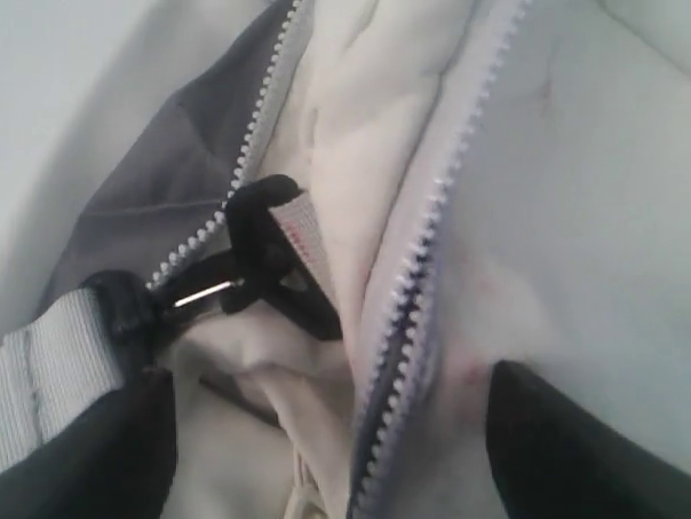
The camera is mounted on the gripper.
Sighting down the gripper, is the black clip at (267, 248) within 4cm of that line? Yes.
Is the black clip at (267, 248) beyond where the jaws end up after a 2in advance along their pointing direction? No.
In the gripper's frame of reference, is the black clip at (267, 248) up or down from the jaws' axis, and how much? Up: 2.6cm.
